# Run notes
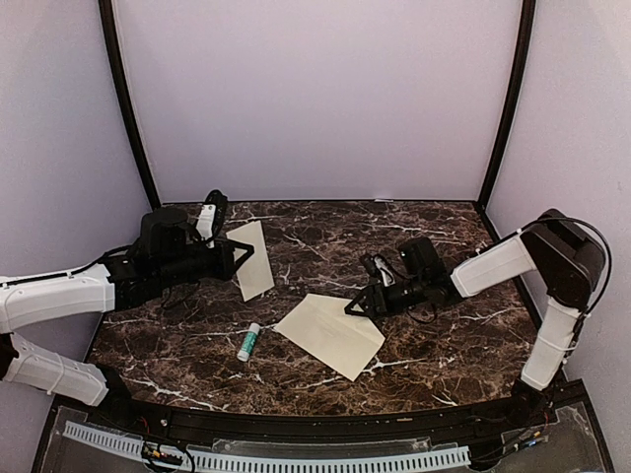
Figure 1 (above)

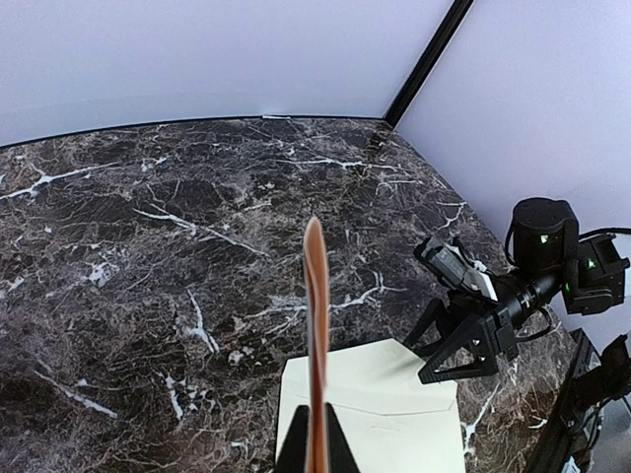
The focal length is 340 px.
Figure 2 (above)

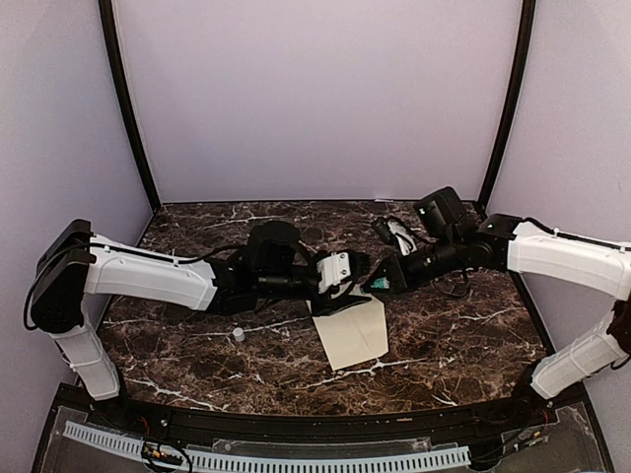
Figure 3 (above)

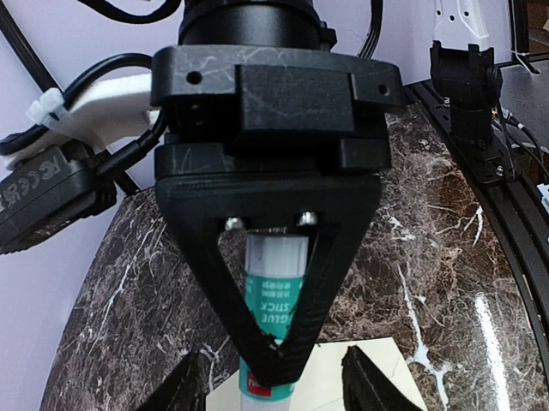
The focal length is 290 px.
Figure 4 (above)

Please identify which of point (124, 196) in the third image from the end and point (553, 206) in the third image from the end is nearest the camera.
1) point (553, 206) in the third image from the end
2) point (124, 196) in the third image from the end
1)
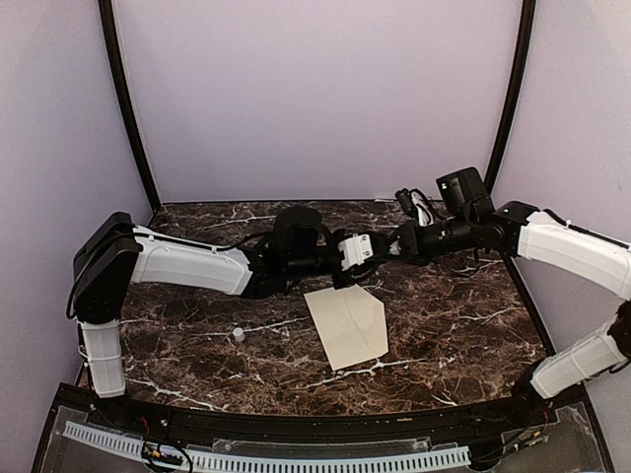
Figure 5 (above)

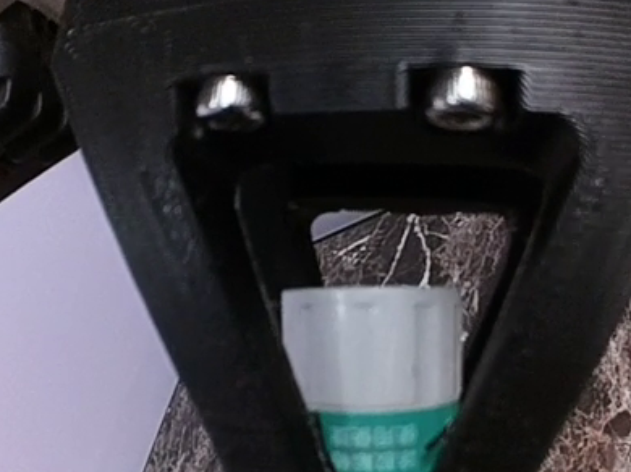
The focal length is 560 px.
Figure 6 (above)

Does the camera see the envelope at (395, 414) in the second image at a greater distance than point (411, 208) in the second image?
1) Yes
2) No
2)
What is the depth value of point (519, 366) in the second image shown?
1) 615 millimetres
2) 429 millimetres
2)
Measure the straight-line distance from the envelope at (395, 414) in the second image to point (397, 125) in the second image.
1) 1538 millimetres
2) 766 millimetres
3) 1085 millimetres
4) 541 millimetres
2)
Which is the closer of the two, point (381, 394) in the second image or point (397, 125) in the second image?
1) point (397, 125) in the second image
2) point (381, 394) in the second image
2)
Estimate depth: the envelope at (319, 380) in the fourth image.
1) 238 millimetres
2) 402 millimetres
1)
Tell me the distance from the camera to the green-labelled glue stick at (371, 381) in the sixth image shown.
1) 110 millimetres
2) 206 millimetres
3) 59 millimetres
3)
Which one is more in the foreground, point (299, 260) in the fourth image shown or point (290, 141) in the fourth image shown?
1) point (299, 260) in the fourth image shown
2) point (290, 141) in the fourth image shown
2)
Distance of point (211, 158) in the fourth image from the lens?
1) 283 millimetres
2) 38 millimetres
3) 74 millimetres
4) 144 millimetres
3)
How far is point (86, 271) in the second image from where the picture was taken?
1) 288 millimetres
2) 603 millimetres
1)
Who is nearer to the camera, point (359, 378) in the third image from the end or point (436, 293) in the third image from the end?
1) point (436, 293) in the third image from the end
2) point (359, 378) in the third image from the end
2)
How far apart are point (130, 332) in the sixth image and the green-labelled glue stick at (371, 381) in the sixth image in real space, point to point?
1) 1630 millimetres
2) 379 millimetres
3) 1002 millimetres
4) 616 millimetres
4)
